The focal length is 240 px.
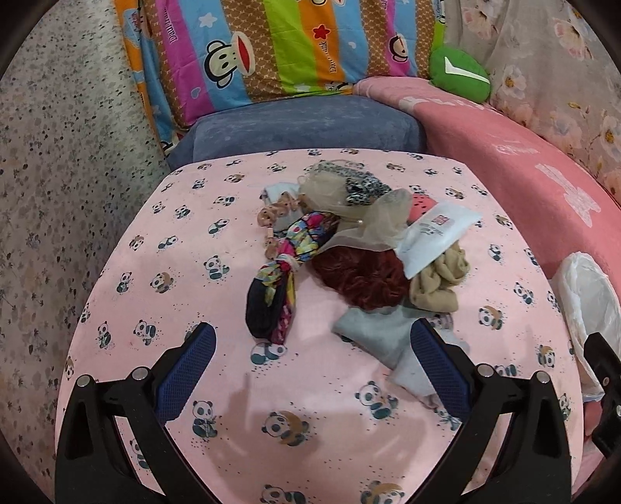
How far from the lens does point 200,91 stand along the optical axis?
0.647m

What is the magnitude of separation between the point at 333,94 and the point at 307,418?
43.28 inches

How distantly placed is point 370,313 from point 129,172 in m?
0.761

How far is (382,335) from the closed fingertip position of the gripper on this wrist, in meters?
0.096

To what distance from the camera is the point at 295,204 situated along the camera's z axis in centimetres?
26.0

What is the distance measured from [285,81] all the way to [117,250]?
32.76 inches

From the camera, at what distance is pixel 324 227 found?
246 millimetres

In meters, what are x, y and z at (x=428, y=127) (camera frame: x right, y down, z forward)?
(0.377, -0.402, 0.628)

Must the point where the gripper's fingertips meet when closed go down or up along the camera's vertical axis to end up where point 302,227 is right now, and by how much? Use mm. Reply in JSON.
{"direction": "up", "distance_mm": 59}

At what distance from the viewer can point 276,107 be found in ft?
2.455

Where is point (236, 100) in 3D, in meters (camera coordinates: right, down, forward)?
(-0.286, -0.576, 0.745)

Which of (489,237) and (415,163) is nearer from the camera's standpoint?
(489,237)

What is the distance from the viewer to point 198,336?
0.093 meters

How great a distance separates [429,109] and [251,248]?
719 millimetres

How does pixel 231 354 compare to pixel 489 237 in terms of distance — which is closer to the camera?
pixel 231 354

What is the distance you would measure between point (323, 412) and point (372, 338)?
2.98 inches

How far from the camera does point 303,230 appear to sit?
0.767ft

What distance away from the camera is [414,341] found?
104 millimetres

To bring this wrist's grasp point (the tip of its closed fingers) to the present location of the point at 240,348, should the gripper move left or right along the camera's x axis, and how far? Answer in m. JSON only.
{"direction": "left", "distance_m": 0.065}

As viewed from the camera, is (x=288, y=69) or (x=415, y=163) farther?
(x=288, y=69)

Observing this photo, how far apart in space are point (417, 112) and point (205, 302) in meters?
0.811

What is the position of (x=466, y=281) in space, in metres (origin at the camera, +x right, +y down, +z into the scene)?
(0.181, 0.034, 0.234)

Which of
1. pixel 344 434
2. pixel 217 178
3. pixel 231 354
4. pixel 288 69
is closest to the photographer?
pixel 344 434

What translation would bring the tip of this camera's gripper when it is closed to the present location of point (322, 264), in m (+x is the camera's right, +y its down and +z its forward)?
(0.011, -0.023, 0.096)

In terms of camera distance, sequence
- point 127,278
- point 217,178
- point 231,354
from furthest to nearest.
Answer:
point 217,178, point 127,278, point 231,354

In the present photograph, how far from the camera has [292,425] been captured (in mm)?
155

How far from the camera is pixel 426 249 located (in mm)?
218
